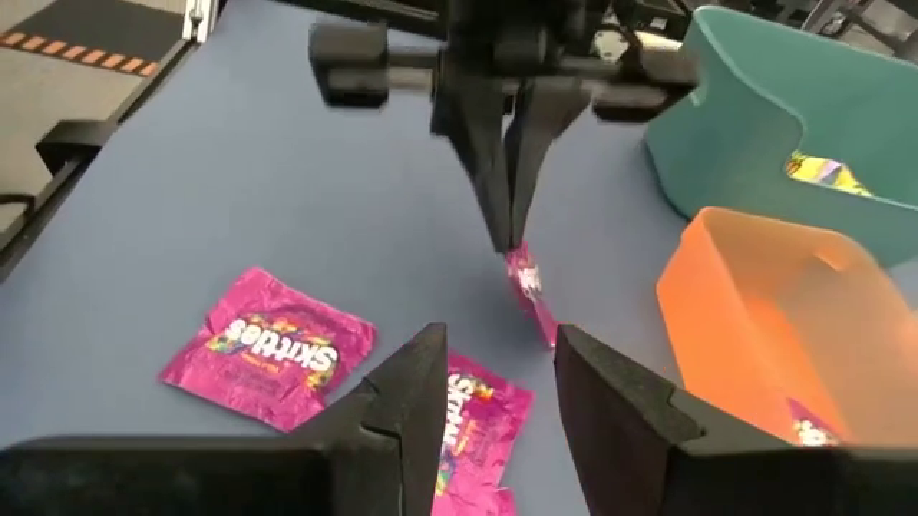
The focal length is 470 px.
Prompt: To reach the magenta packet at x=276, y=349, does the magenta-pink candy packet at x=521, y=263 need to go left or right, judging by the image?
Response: left

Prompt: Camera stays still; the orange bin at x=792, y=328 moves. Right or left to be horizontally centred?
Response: left

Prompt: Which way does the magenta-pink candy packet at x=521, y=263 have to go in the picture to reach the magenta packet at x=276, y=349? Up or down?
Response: down

